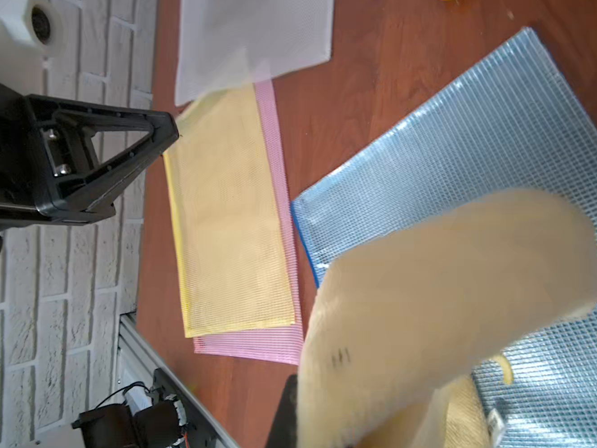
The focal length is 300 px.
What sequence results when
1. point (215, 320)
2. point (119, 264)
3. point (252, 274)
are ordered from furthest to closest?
point (119, 264) → point (215, 320) → point (252, 274)

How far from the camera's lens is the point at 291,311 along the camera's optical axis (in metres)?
0.345

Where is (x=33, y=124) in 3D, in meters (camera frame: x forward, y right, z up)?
(0.204, -0.170, 0.059)

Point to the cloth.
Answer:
[447, 274]

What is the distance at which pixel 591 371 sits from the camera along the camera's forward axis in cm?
17.2

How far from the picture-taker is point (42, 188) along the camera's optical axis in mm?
204

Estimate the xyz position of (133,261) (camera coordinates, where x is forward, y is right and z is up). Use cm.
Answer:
(72.1, -37.9, -8.1)

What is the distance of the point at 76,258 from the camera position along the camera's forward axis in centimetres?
64.3

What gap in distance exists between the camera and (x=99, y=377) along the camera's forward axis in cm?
71.8

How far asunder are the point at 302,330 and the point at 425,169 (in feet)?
0.663

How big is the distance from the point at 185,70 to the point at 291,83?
257 millimetres

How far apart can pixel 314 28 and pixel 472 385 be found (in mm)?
343

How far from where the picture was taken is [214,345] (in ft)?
1.483

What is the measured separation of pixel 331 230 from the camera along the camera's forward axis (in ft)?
1.008

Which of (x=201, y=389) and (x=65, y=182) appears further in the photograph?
(x=201, y=389)

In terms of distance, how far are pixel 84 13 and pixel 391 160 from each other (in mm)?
661

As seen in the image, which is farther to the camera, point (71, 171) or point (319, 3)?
point (319, 3)

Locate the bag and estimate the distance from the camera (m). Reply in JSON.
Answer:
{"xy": [596, 191], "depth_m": 0.171}

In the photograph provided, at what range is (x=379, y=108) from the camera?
0.271 meters
